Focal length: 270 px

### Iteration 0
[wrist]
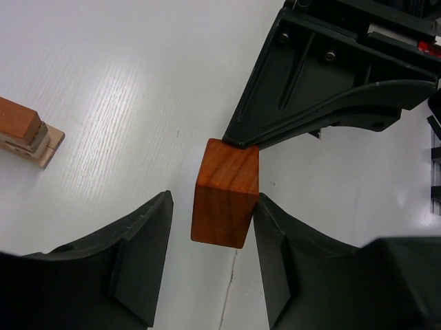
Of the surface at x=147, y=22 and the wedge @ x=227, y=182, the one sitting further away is the surface at x=147, y=22.
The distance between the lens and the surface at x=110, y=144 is 36.9 cm.
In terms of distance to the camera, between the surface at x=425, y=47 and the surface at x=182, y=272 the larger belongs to the surface at x=182, y=272.

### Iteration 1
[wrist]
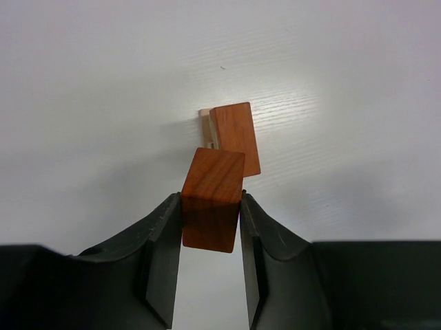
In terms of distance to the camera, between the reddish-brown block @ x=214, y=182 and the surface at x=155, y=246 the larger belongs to the reddish-brown block @ x=214, y=182.

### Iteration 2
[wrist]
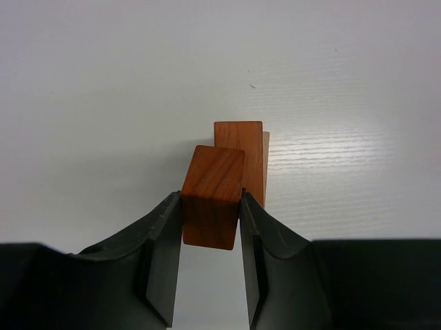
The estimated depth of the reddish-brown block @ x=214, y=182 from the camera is 14.1 cm.
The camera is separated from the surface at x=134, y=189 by 27.0 cm.

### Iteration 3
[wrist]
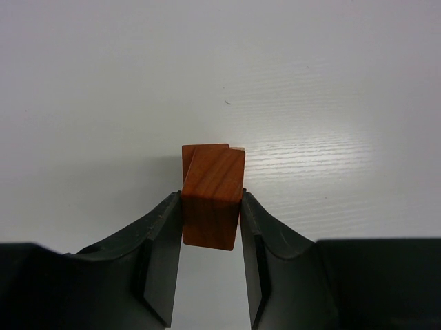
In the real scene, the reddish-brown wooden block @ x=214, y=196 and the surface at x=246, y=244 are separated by 3.2 cm, point to point.
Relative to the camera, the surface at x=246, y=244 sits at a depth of 11.1 cm.
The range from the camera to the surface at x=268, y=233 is 8.8 cm.
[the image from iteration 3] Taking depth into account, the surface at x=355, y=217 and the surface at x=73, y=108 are 30.5 cm apart.
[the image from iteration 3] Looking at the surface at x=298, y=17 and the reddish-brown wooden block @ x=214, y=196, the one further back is the surface at x=298, y=17.
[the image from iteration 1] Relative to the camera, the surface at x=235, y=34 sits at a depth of 30.6 cm.
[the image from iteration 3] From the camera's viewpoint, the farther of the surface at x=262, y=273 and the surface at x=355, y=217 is the surface at x=355, y=217.
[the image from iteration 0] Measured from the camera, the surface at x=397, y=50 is 15.1 cm away.
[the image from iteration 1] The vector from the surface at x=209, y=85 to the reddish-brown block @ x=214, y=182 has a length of 19.6 cm.
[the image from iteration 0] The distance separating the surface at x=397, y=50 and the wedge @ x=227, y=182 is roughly 12.3 cm.
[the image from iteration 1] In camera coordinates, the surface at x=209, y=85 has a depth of 30.7 cm.
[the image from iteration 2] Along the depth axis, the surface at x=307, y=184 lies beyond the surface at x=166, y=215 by 15.6 cm.
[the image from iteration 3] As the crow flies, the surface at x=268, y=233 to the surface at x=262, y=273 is 2.0 cm.
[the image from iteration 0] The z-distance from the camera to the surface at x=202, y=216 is 13.9 cm.
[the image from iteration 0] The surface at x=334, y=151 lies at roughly 54.7 cm from the camera.
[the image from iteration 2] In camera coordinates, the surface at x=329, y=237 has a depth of 26.3 cm.
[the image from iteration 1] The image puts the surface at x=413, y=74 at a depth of 34.6 cm.
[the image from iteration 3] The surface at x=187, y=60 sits 27.3 cm from the camera.
